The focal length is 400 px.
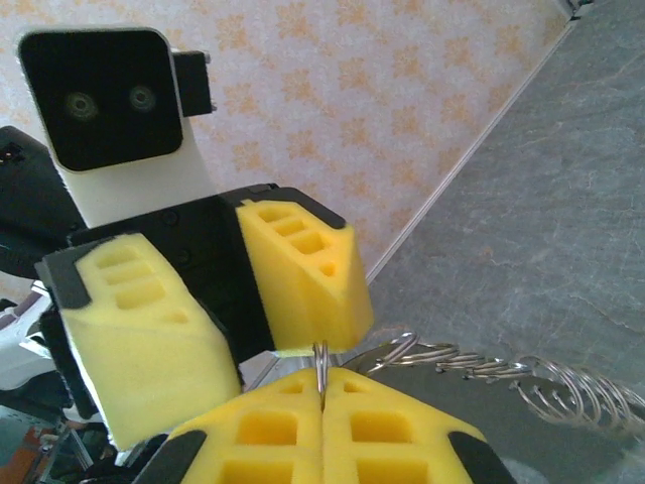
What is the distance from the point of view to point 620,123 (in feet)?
1.449

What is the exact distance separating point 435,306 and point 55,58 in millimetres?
495

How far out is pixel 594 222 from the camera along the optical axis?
0.406 m

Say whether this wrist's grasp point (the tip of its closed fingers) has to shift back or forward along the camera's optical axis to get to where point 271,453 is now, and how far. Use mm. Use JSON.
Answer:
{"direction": "back", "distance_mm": 35}

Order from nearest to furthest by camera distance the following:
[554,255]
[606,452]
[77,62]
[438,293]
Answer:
[77,62] → [606,452] → [554,255] → [438,293]

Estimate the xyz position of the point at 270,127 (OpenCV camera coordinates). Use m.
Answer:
(-0.093, -0.185, 0.657)

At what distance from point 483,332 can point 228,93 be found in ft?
1.663

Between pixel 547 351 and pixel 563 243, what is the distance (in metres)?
0.121

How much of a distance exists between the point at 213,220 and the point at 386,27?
60.6 centimetres

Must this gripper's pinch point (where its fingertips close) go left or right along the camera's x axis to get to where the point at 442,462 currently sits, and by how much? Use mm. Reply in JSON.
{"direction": "right", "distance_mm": 16}

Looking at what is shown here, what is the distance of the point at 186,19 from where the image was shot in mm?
575

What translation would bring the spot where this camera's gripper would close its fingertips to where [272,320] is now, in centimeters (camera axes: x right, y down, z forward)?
(-1.9, -0.8, 4.1)

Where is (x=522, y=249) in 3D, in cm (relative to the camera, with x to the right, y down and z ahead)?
(23.1, 1.3, 46.2)

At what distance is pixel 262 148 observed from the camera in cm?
66.7

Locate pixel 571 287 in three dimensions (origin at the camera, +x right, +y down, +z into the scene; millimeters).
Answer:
(244, 49, 388)

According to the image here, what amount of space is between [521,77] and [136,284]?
2.604 feet

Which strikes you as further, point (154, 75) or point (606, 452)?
point (606, 452)

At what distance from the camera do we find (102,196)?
0.135 meters

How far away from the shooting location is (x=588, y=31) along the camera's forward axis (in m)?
0.569

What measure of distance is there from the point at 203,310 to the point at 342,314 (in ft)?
0.108

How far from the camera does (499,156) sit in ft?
1.915

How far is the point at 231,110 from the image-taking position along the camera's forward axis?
0.634 m

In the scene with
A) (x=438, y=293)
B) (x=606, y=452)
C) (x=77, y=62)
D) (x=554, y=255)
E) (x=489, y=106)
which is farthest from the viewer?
(x=489, y=106)

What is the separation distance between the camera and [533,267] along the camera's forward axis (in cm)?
43.6

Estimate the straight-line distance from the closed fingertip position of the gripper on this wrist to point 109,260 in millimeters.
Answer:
69

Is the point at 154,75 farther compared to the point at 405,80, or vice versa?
the point at 405,80

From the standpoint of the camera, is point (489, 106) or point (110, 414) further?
point (489, 106)
